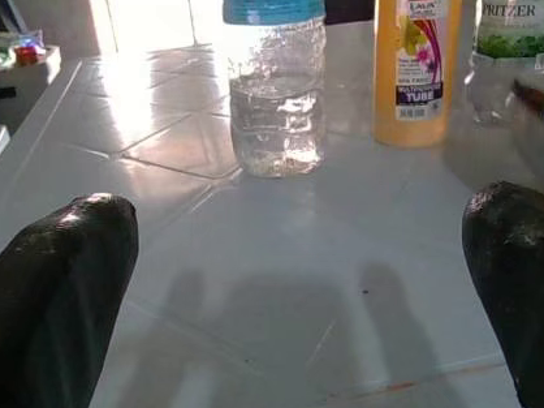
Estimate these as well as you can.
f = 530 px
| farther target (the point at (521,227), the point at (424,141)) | the point at (424,141) |
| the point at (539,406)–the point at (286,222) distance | 22.4 cm |
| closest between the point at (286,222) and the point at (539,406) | the point at (539,406) |
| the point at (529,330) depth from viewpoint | 7.7 cm |
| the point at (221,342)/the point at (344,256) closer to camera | the point at (221,342) |
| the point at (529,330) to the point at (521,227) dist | 1.5 cm |
